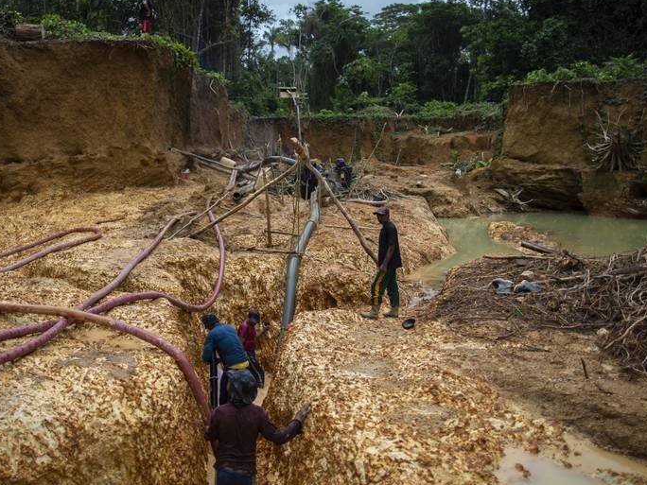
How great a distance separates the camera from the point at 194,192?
11.9 m

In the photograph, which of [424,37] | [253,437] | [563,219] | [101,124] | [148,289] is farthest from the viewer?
[424,37]

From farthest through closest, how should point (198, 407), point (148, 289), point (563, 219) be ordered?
point (563, 219)
point (148, 289)
point (198, 407)

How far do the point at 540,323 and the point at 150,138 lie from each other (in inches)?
368

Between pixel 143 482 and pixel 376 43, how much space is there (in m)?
41.0

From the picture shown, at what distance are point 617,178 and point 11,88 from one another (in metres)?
17.1

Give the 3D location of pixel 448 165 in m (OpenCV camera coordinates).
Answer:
(5.62, -3.51, 26.91)

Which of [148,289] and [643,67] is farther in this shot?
[643,67]

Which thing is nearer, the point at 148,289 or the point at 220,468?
the point at 220,468

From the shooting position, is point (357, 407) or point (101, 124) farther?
point (101, 124)

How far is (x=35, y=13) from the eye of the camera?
778 inches

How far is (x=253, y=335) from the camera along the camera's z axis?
638 cm

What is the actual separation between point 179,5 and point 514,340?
22.2 meters

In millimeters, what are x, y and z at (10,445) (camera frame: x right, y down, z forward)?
(-1996, 1305, 3420)

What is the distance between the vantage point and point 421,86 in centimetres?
4110

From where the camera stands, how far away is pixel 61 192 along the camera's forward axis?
36.2ft

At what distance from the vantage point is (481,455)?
3.88 m

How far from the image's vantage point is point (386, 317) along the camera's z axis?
704 centimetres

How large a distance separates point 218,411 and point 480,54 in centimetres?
3269

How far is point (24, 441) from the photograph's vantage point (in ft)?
11.4

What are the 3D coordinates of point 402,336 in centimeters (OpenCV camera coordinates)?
(81, 99, 620)

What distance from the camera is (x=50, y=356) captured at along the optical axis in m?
4.51

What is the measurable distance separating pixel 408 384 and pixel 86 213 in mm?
7401
